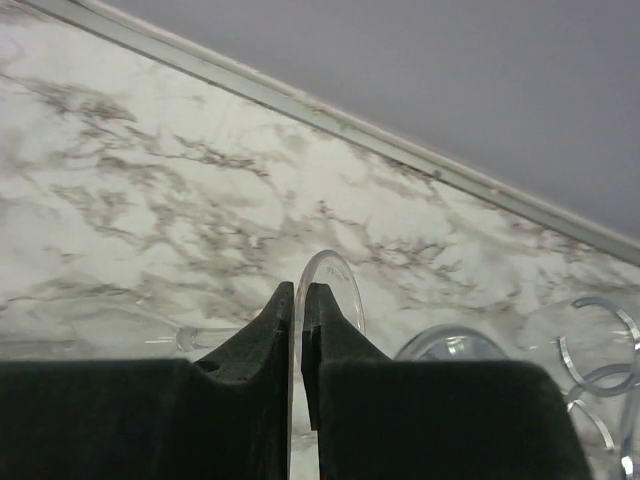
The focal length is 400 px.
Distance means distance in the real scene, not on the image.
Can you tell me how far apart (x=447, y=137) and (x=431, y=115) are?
40 mm

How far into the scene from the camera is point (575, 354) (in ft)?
1.48

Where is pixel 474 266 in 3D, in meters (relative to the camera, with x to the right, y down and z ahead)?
(0.173, 0.028, 0.446)

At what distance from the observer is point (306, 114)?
0.44m

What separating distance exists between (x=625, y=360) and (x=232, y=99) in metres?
0.55

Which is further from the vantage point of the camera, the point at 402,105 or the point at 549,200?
the point at 549,200

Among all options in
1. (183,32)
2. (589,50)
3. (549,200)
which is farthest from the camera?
(549,200)

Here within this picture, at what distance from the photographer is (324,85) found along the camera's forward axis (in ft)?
1.43

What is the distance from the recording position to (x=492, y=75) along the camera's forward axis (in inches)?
13.76

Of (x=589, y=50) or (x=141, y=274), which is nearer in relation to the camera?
(x=589, y=50)

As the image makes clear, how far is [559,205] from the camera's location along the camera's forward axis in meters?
0.50

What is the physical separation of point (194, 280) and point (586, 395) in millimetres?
449

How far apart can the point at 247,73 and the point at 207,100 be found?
0.186 ft

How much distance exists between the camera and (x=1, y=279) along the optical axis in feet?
1.10

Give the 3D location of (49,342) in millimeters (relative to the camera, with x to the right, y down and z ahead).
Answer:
(-233, 86, 333)

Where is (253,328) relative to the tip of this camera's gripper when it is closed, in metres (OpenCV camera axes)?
(-0.010, 0.003, -0.051)

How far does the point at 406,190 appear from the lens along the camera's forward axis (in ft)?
1.47

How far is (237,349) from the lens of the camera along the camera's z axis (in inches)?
3.33

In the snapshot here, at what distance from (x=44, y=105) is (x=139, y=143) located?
94 millimetres

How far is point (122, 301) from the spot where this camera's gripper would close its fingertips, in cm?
27.1

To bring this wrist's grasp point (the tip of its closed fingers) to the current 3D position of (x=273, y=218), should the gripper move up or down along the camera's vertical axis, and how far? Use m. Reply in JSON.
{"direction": "up", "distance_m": 0.042}

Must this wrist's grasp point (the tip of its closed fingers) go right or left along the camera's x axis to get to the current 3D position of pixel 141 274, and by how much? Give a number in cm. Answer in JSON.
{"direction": "left", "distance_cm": 16.0}

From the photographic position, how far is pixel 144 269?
0.36 m

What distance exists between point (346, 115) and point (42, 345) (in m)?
0.38

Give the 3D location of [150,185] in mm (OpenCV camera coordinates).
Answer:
(-167, -55, 383)

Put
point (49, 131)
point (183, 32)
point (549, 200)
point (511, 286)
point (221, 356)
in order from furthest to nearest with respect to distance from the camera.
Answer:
point (549, 200), point (511, 286), point (183, 32), point (49, 131), point (221, 356)

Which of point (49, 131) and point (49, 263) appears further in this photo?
point (49, 131)
